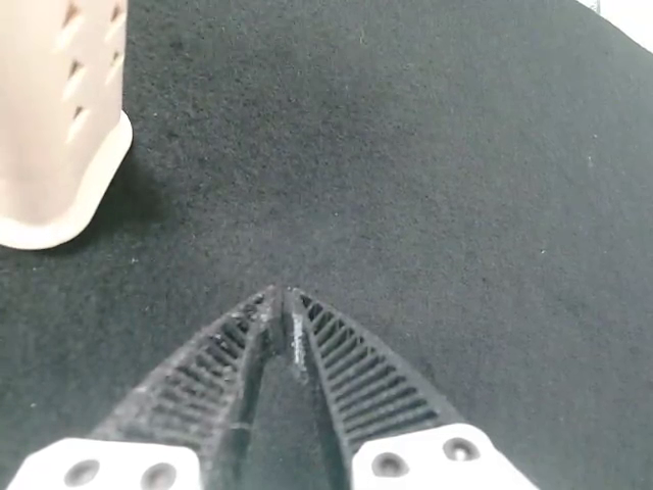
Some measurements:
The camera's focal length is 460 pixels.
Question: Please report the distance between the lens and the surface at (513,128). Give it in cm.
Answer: 31.5 cm

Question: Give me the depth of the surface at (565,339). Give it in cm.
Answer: 26.0 cm

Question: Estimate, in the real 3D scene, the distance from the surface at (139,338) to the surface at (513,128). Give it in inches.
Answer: 10.4 in

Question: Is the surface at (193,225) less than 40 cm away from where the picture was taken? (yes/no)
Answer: yes

